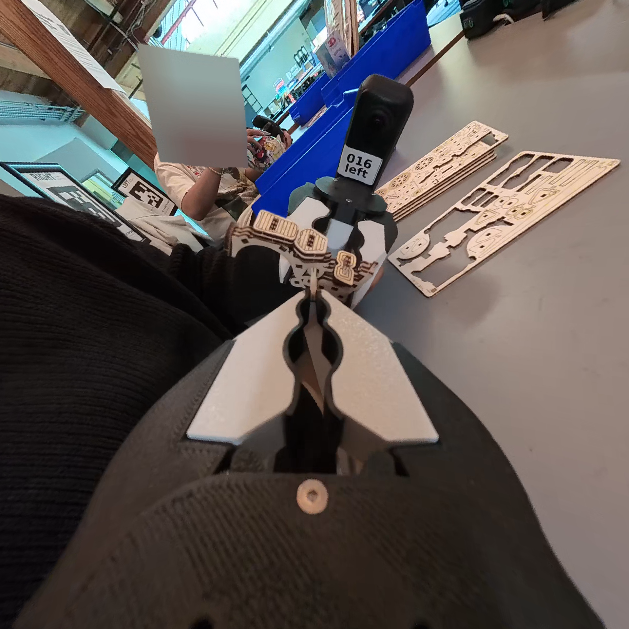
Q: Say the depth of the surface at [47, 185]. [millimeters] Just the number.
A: 678
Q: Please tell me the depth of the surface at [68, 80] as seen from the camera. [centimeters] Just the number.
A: 132.6
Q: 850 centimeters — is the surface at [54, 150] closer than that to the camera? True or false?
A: True.
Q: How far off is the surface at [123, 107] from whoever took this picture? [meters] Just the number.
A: 1.407
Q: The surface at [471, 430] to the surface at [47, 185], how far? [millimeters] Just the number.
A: 1016
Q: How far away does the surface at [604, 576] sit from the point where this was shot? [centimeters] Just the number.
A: 10.4
